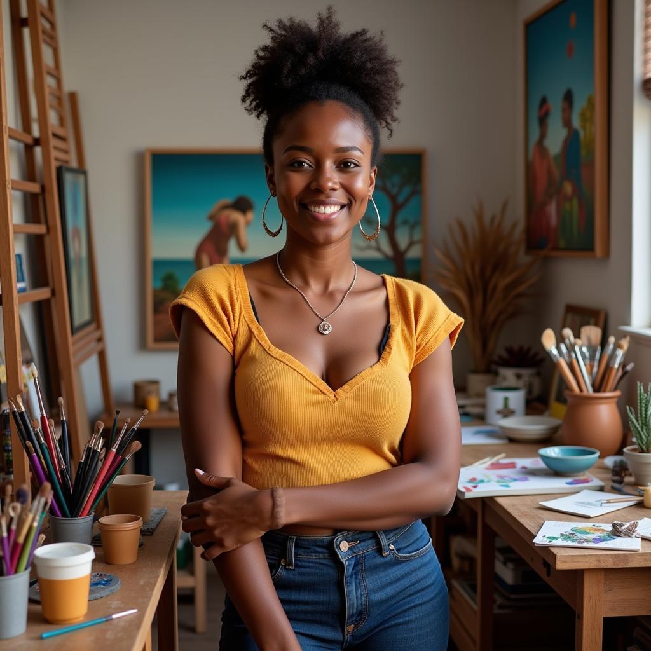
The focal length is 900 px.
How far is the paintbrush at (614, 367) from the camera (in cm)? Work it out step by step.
Edge pixels: (629, 336), (605, 392)
Actual size across the view ≈ 17.9 cm
Size in pixels = √((629 − 605)² + (392 − 336)²) = 61 px
Distance = focal length × actual size ÷ size in pixels = 900 × 17.9 ÷ 61 = 264.1 cm
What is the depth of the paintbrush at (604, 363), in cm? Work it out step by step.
Edge pixels: (613, 335), (595, 391)
Actual size across the view ≈ 17.4 cm
Size in pixels = √((613 − 595)² + (391 − 335)²) = 59 px
Distance = focal length × actual size ÷ size in pixels = 900 × 17.4 ÷ 59 = 265.4 cm
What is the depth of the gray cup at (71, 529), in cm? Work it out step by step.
Edge pixels: (49, 528), (93, 528)
Actual size across the view ≈ 7.4 cm
Size in pixels = 93 − 49 = 44 px
Distance = focal length × actual size ÷ size in pixels = 900 × 7.4 ÷ 44 = 151.4 cm
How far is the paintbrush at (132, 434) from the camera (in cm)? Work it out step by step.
Edge pixels: (143, 411), (135, 454)
Actual size across the view ≈ 8.1 cm
Size in pixels = √((143 − 135)² + (454 − 411)²) = 44 px
Distance = focal length × actual size ÷ size in pixels = 900 × 8.1 ÷ 44 = 165.7 cm
